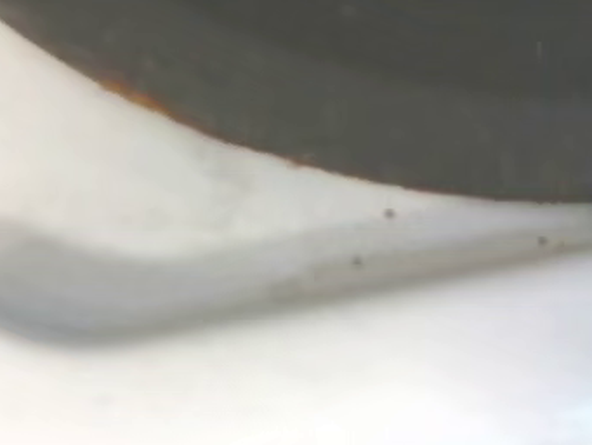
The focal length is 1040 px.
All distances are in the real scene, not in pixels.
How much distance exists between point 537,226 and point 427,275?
18 mm

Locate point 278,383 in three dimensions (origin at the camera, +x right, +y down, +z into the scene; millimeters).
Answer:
(-2, 20, 128)

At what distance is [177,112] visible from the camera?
140 mm

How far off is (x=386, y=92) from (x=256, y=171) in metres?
0.02

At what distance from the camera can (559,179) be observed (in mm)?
145

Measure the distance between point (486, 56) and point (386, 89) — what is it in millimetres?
16

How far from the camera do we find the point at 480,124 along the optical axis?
14.3cm

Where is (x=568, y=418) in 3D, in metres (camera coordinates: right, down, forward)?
(0.035, 0.026, 0.138)

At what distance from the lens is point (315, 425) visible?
0.13m

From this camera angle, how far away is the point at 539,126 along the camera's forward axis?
5.68 inches

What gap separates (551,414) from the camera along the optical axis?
137 mm

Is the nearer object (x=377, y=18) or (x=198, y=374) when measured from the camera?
(x=198, y=374)

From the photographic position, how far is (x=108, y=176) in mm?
139

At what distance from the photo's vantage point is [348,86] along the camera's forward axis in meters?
0.14

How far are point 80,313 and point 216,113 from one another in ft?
0.10

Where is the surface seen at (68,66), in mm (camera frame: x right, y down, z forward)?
(-31, -21, 140)

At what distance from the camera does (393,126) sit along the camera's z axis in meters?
0.14

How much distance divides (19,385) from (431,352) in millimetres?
52
